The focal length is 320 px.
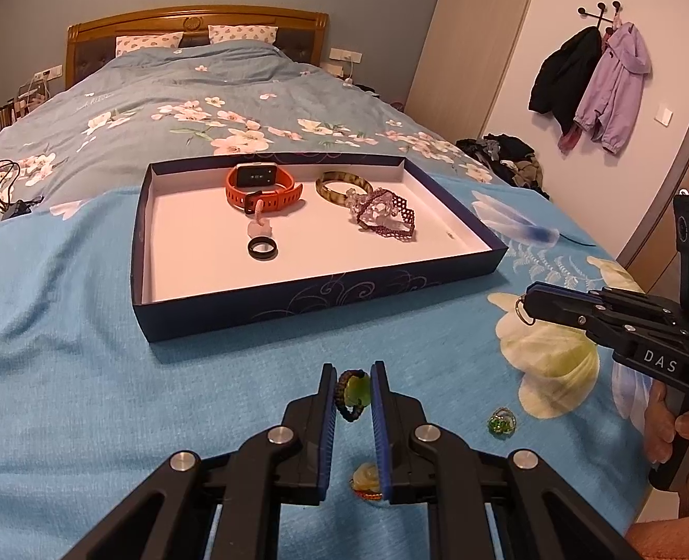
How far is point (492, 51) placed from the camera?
5.054 ft

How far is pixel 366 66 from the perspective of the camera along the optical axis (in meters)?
2.11

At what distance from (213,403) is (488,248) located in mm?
269

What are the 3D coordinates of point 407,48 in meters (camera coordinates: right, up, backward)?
(0.493, 1.883, -2.069)

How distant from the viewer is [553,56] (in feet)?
3.63

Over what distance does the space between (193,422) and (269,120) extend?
2.695ft

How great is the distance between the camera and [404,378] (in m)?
0.18

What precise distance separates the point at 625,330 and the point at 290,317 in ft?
0.64

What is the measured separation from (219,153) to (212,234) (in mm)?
305

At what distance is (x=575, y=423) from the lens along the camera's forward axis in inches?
6.85

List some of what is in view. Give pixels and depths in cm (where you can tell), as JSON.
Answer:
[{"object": "small pink ring", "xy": [257, 224]}, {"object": "dark beaded band", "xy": [355, 396]}, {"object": "purple beaded bracelet", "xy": [385, 214]}, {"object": "dark blue tray", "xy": [294, 297], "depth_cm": 18.8}, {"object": "orange watch", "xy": [259, 190]}, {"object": "mottled bangle", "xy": [342, 183]}]

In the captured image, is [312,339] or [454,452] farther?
[312,339]

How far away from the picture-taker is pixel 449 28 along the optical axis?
1.78 metres

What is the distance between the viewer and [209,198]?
0.905 feet

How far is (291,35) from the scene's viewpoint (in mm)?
1634

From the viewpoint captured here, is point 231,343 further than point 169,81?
No

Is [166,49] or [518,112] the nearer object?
[166,49]

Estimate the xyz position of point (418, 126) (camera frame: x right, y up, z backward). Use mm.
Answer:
(267, 562, -1062)
